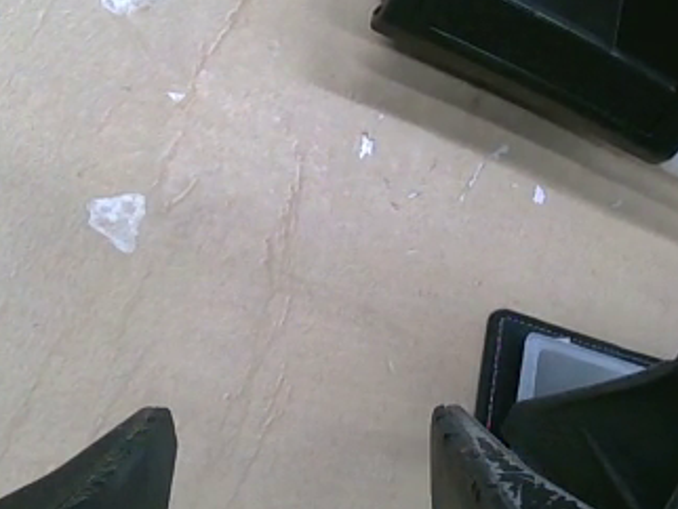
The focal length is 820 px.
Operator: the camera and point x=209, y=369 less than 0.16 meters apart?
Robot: no
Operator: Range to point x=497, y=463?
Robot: about 0.110 meters
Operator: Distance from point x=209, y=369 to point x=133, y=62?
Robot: about 0.094 meters
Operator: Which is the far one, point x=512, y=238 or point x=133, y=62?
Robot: point x=512, y=238
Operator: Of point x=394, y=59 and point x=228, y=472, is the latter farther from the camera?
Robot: no
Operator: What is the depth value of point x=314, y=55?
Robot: about 0.271 meters
